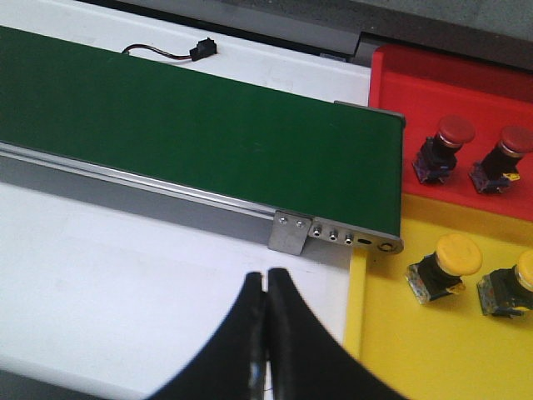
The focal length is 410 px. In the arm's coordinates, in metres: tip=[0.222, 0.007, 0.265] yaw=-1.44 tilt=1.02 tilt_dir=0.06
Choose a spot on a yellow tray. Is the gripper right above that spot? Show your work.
Yellow tray: at (435, 350)
Where the gripper would land: below the image
Gap right in the image ≈ 0.171 m
Gap up in the image ≈ 0.063 m
Image right, in the arm's axes = (cos(yaw), sin(yaw)) = (cos(-1.44), sin(-1.44)) = (0.130, -0.991)
Image up, in the arm's axes = (-sin(yaw), cos(yaw)) = (0.991, 0.130)
Move = gap right × image right + gap up × image up = 0.171 × (0.130, -0.991) + 0.063 × (0.991, 0.130) = (0.085, -0.161) m
Target = tip + move = (0.222, 0.007) + (0.085, -0.161) = (0.307, -0.154) m
Distance to move = √(0.085² + (-0.161)²) = 0.182 m
Lined up (within 0.02 m)? 0.182 ≥ 0.02, so no
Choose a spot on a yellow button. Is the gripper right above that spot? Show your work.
Yellow button: at (460, 257)
Where the gripper would land: below the image
Gap right in the image ≈ 0.172 m
Gap up in the image ≈ 0.114 m
Image right, in the arm's axes = (cos(yaw), sin(yaw)) = (cos(-1.44), sin(-1.44)) = (0.130, -0.991)
Image up, in the arm's axes = (-sin(yaw), cos(yaw)) = (0.991, 0.130)
Move = gap right × image right + gap up × image up = 0.172 × (0.130, -0.991) + 0.114 × (0.991, 0.130) = (0.135, -0.156) m
Target = tip + move = (0.222, 0.007) + (0.135, -0.156) = (0.357, -0.149) m
Distance to move = √(0.135² + (-0.156)²) = 0.206 m
Lined up (within 0.02 m)? 0.206 ≥ 0.02, so no
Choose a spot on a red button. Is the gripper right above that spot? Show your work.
Red button: at (517, 137)
Where the gripper would land: below the image
Gap right in the image ≈ 0.271 m
Gap up in the image ≈ 0.249 m
Image right, in the arm's axes = (cos(yaw), sin(yaw)) = (cos(-1.44), sin(-1.44)) = (0.130, -0.991)
Image up, in the arm's axes = (-sin(yaw), cos(yaw)) = (0.991, 0.130)
Move = gap right × image right + gap up × image up = 0.271 × (0.130, -0.991) + 0.249 × (0.991, 0.130) = (0.282, -0.236) m
Target = tip + move = (0.222, 0.007) + (0.282, -0.236) = (0.504, -0.229) m
Distance to move = √(0.282² + (-0.236)²) = 0.368 m
Lined up (within 0.02 m)? 0.368 ≥ 0.02, so no
